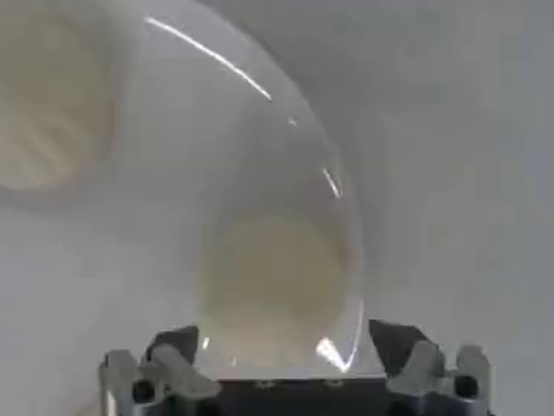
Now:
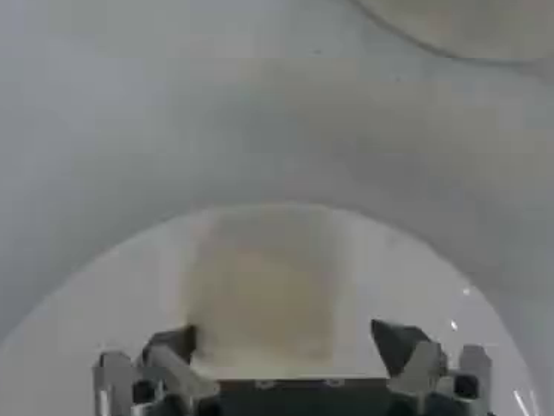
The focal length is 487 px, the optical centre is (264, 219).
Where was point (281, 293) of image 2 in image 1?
[45, 62]
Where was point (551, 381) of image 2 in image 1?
[381, 185]
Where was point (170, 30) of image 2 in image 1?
out of view
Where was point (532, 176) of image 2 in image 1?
out of view
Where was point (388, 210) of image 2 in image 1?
out of view
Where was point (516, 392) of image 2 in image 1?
[327, 185]
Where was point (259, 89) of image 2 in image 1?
out of view
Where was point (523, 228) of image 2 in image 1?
[353, 19]
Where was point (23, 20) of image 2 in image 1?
out of view
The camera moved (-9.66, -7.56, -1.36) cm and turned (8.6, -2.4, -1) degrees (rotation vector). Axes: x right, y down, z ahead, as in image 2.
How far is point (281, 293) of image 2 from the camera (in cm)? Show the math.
Same point in image 1: (45, 62)
Lens distortion: small
Without the rotation = (45, 62) rotated by (-8.6, 2.4, 1) degrees = (78, 138)
Disparity in x = 78 - 281 = -203 px
Pixels from centre = 78 - 264 = -186 px
Depth = (focal length * move right - pixels from centre * move ahead) / disparity = (487 * (-9.66) - (-186) * (-1.36)) / (-203) = (-4704.42 - 252.96) / (-203) = -4957.38 / (-203) = 24.4 cm
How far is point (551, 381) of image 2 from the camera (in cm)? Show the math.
Same point in image 1: (381, 185)
Lens distortion: small
Without the rotation = (381, 185) rotated by (-8.6, 2.4, 1) degrees = (403, 261)
Disparity in x = 403 - 551 = -148 px
Pixels from centre = 403 - 264 = 139 px
Depth = (focal length * move right - pixels from centre * move ahead) / disparity = (487 * (-9.66) - 139 * (-1.36)) / (-148) = (-4704.42 - (-189.04)) / (-148) = -4515.38 / (-148) = 30.5 cm
